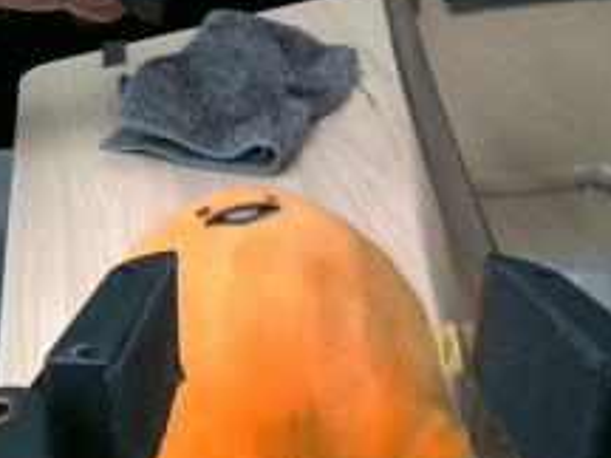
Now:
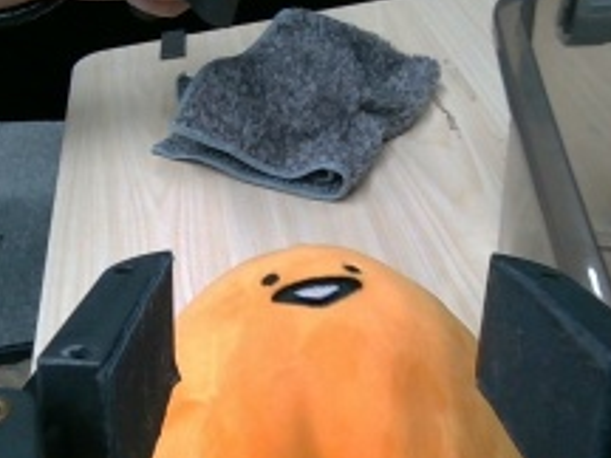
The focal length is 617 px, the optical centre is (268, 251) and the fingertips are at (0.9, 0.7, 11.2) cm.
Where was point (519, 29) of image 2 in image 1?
[404, 5]
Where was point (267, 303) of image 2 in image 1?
[199, 229]
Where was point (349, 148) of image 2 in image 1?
[279, 127]
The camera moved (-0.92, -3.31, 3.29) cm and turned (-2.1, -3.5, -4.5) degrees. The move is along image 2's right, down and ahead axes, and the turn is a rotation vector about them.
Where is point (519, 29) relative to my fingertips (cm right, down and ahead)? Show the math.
In image 1: (404, 5)
Lens distortion: small
Corrected for the turn = (404, 5) rotated by (2.1, 3.5, 4.5) degrees = (467, -13)
Parallax in x = 467 - 519 = -52 px
Pixels from centre = 467 - 268 = 199 px
Depth = (focal length * move right - pixels from centre * move ahead) / parallax = (617 * (-0.92) - 199 * 3.29) / (-52) = (-567.64 - 654.71) / (-52) = -1222.35 / (-52) = 23.5 cm
Right of the camera = (x - centre x) * depth / focal length = (519 - 268) * 23.5 / 617 = 9.6 cm
Down from the camera = (y - centre y) * depth / focal length = (29 - 251) * 23.5 / 617 = -8.5 cm
Offset = (right, down, depth) - fingertips = (9.6, -8.5, 23.5) - (0.9, 0.7, 11.2) = (8.7, -9.2, 12.3) cm
Between the fingers? no
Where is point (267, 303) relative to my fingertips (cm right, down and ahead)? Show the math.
In image 1: (199, 229)
Lens distortion: small
Corrected for the turn = (199, 229) rotated by (2.1, 3.5, 4.5) degrees = (240, 203)
Parallax in y = 203 - 303 = -100 px
Pixels from centre = 203 - 251 = -48 px
Depth = (focal length * move down - pixels from centre * move ahead) / parallax = (617 * (-3.31) - (-48) * 3.29) / (-100) = (-2042.27 - (-157.92)) / (-100) = -1884.35 / (-100) = 18.8 cm
Right of the camera = (x - centre x) * depth / focal length = (267 - 268) * 18.8 / 617 = 0.0 cm
Down from the camera = (y - centre y) * depth / focal length = (303 - 251) * 18.8 / 617 = 1.6 cm
Offset = (right, down, depth) - fingertips = (0.0, 1.6, 18.8) - (0.9, 0.7, 11.2) = (-0.9, 0.9, 7.6) cm
Between the fingers? no
